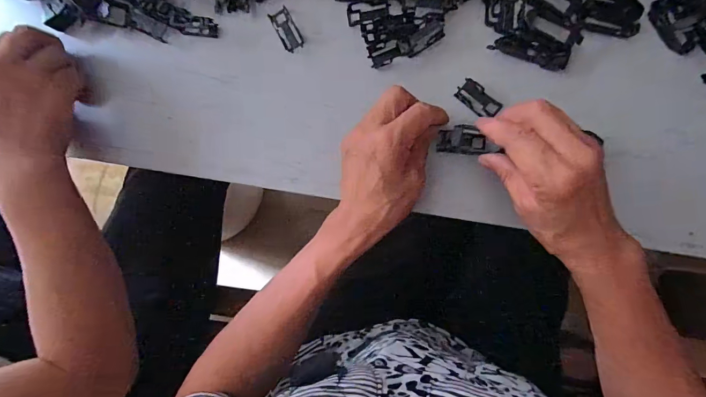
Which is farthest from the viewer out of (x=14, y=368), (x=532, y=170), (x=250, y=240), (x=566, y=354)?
(x=250, y=240)

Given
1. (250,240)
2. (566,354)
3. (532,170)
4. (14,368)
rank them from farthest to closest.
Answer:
(250,240)
(566,354)
(14,368)
(532,170)

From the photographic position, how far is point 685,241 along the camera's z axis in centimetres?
31.5

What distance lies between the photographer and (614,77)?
0.316 m

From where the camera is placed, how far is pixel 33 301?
0.317 m

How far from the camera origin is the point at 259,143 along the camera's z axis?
0.363 metres

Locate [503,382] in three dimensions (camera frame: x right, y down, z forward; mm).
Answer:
(111, 135, 274)

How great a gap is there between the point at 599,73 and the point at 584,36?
0.035 meters

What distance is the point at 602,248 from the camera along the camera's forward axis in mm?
255

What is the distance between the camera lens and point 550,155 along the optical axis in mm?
243

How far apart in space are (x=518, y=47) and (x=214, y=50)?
0.283 m

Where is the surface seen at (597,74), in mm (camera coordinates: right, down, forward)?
(214, -109, 320)

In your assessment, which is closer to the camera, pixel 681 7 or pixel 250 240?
pixel 681 7

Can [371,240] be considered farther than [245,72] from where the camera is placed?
No

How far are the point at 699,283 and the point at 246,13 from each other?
635mm

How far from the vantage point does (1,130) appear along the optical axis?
1.008ft

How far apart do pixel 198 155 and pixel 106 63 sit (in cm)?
12.4

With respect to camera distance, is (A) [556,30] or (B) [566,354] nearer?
(A) [556,30]

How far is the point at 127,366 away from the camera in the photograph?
36.3 cm

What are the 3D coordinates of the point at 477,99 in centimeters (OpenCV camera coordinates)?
(10.9, -8.6, 32.1)

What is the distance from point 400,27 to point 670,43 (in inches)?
9.10

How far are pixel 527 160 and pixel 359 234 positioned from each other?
0.443 ft

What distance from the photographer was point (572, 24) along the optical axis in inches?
12.28
